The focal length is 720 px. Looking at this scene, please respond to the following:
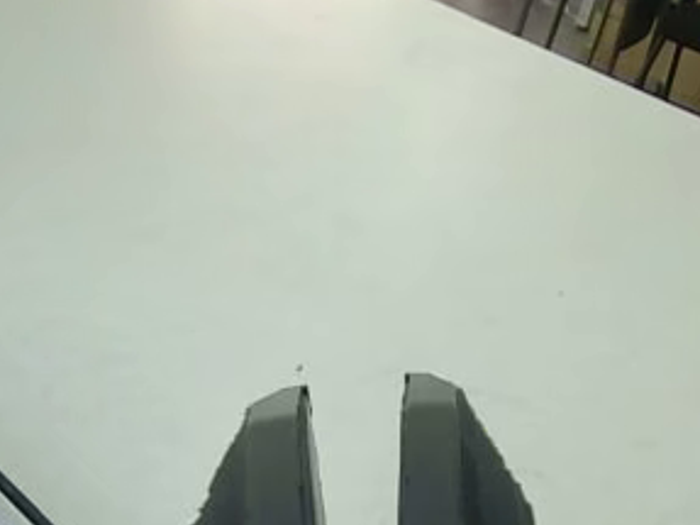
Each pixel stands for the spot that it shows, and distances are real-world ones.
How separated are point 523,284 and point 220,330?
14.6 cm

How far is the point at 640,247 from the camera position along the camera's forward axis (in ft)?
1.277

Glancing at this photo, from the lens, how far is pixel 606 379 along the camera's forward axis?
0.292 m

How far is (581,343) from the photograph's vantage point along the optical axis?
12.24 inches

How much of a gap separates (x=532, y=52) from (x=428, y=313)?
382mm

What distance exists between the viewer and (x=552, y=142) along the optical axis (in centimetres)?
48.6

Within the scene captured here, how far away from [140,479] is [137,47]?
1.207 ft

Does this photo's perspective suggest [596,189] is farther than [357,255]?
Yes

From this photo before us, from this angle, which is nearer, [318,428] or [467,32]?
[318,428]

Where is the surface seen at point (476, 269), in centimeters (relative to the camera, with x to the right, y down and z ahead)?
(6.0, 0.4, 34.9)

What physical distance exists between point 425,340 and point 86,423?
0.442ft

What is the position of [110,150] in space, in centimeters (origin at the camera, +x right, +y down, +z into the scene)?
(-12.1, -5.5, 39.5)

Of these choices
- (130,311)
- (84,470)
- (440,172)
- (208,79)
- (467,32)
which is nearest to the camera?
(84,470)

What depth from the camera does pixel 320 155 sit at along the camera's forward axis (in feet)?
1.398

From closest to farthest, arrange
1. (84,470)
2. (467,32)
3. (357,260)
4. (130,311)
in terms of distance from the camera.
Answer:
(84,470) < (130,311) < (357,260) < (467,32)

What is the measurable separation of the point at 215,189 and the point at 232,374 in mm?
138

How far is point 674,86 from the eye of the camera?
244.2cm

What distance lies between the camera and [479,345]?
0.299m

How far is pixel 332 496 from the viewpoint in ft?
0.727

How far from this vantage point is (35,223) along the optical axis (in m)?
0.327

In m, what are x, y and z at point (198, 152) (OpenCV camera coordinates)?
(-0.079, -0.055, 0.407)

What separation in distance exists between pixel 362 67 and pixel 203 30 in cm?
11.6
